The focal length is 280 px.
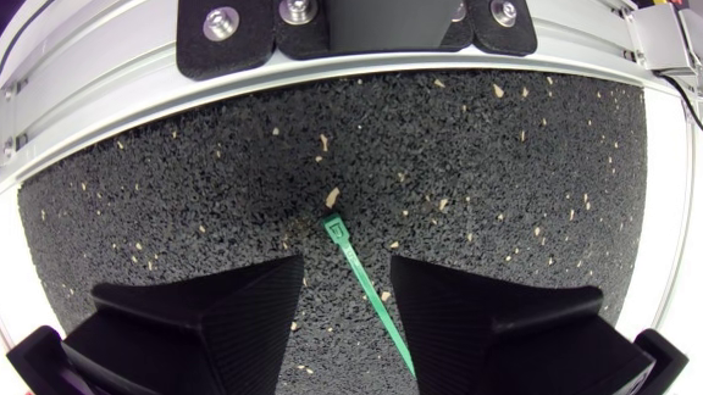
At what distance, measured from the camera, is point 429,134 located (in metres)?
0.13

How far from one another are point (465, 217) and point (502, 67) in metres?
0.09

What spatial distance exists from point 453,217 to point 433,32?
9.3cm

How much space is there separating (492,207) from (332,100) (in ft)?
0.34

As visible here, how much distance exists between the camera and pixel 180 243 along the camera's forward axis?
12.3 centimetres

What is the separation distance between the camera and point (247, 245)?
0.420 feet

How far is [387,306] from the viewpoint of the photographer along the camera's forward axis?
0.14 meters

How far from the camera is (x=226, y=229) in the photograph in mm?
125

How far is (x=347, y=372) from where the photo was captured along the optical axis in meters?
0.15

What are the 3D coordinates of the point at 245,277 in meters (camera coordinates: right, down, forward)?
(-0.033, 0.025, 0.080)

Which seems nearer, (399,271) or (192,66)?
(192,66)

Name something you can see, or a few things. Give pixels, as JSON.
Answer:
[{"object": "cable tie", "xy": [369, 288]}]

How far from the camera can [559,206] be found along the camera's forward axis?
149mm

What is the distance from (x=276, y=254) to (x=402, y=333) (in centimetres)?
8.7

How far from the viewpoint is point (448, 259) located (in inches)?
5.64

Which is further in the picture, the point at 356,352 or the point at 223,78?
the point at 356,352

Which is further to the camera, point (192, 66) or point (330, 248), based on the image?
point (330, 248)

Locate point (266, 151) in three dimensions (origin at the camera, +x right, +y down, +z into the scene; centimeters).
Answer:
(-3.9, -2.1, 12.1)
